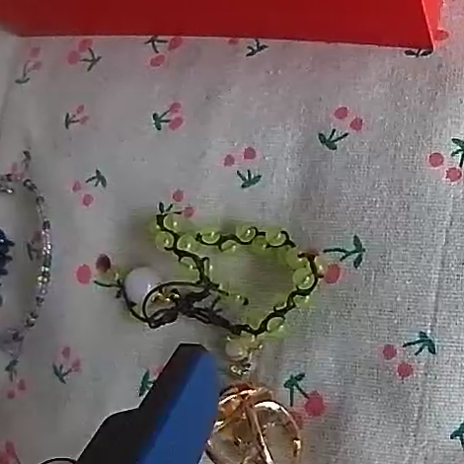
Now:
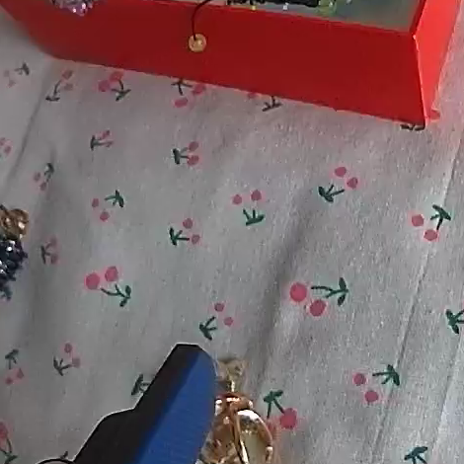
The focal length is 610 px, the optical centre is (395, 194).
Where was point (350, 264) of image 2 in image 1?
[364, 218]
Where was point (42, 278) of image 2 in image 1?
[31, 279]
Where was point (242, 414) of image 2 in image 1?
[261, 406]
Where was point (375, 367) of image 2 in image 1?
[405, 336]
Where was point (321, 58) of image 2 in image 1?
out of view
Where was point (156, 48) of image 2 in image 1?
[120, 4]
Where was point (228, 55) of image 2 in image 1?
out of view
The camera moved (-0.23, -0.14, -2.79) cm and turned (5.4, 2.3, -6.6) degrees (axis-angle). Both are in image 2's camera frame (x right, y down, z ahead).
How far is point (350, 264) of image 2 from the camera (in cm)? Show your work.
Same point in image 1: (364, 218)
Lens distortion: small
Without the rotation = (364, 218) rotated by (-5.4, -2.3, 6.6) degrees = (333, 271)
Disparity in x = 333 - 350 = -17 px
Pixels from centre = 333 - 395 = -62 px
Depth = (focal length * move right - pixels from centre * move ahead) / disparity = (610 * (-0.23) - (-62) * (-2.79)) / (-17) = (-140.3 - 172.98) / (-17) = -313.28 / (-17) = 18.4 cm
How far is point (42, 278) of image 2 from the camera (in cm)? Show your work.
Same point in image 1: (31, 279)
Lens distortion: too large to triangulate
Depth ~ 20.2 cm
